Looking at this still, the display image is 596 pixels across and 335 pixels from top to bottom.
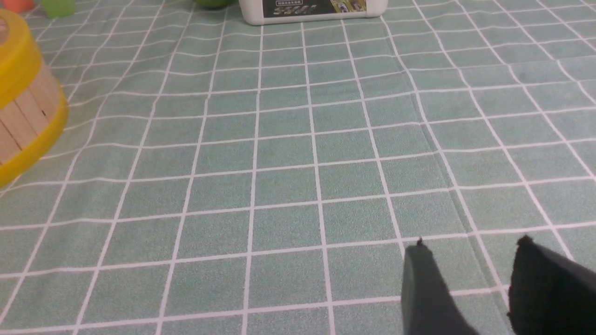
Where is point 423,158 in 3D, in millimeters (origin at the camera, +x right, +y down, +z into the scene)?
(87, -12, 316)

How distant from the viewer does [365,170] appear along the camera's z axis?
1.028 ft

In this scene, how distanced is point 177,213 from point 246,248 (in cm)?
6.4

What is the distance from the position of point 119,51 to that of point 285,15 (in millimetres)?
203

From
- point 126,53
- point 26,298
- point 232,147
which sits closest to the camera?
point 26,298

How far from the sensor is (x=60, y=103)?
1.304 ft

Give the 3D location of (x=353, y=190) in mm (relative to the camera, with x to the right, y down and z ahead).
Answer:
(33, 11, 299)

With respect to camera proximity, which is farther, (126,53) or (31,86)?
(126,53)

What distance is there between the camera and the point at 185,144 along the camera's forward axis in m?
0.360

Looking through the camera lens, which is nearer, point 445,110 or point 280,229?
point 280,229

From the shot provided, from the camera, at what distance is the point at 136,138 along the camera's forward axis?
1.226ft

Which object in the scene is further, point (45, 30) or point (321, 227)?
point (45, 30)

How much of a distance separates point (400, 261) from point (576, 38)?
33.7 centimetres

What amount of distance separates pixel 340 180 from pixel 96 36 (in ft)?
1.390

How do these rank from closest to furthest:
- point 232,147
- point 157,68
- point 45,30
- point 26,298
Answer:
1. point 26,298
2. point 232,147
3. point 157,68
4. point 45,30

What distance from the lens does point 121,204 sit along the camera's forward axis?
313 mm

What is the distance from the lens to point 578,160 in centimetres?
30.1

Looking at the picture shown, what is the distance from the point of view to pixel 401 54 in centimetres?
43.4

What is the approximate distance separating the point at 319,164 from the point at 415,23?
254mm

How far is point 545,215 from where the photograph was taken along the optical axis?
0.268 meters

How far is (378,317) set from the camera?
228 mm

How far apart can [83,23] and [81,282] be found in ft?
1.508

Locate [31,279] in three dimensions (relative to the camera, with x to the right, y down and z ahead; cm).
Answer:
(-17.6, 6.7, 27.1)
